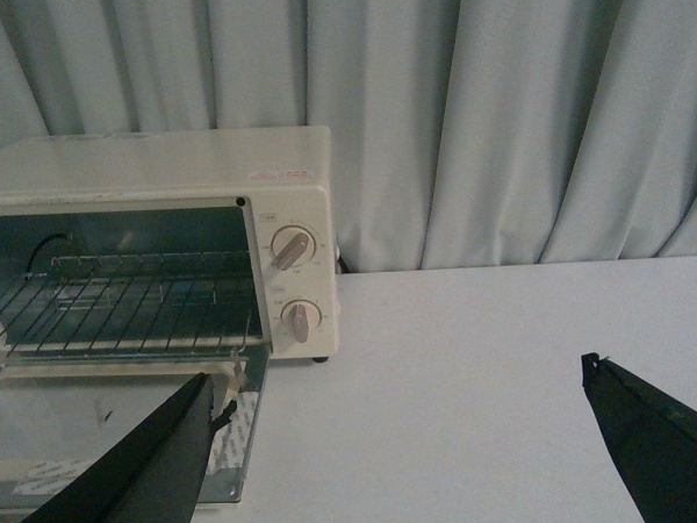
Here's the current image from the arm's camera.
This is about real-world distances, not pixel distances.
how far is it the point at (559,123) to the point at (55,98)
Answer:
57.3 cm
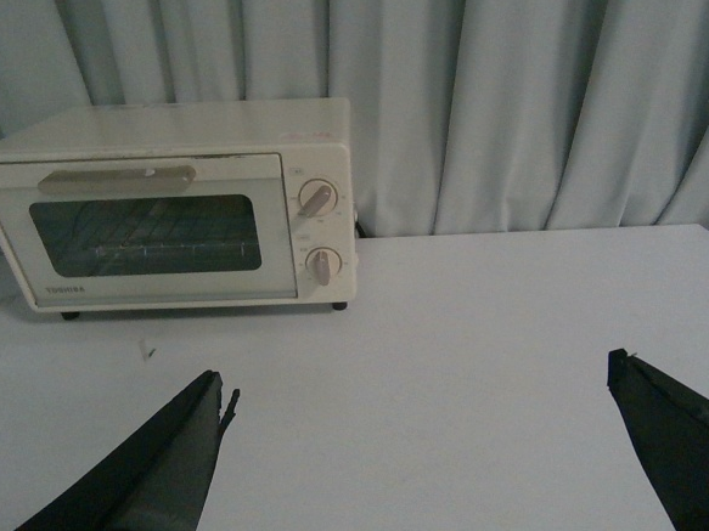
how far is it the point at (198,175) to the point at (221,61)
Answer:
18.2 cm
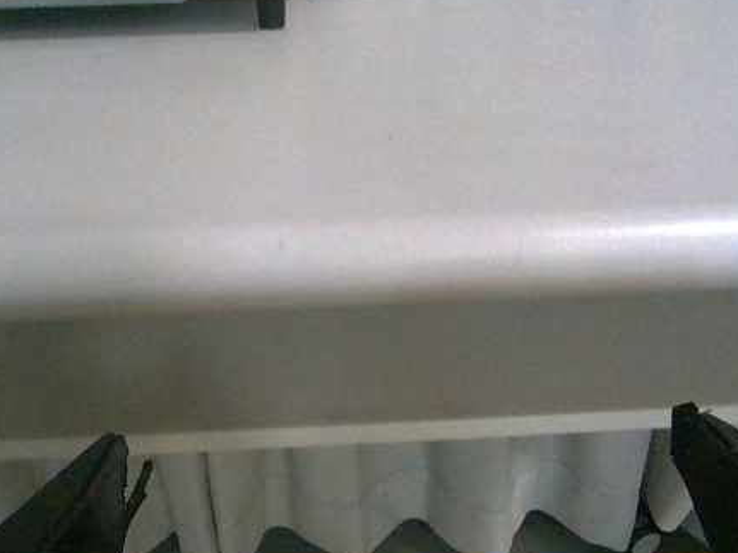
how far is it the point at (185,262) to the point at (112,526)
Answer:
15.0 cm
